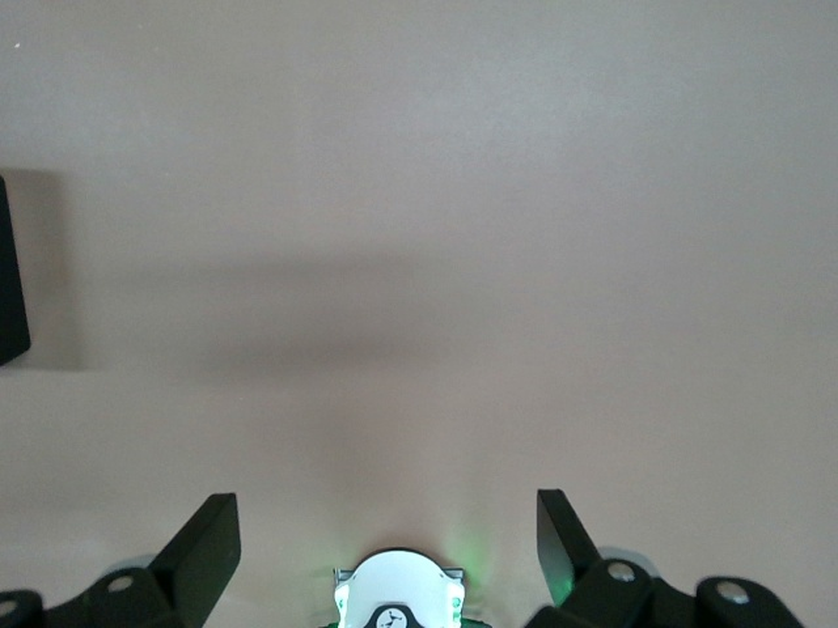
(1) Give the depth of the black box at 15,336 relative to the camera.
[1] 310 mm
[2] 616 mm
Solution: [2] 616 mm
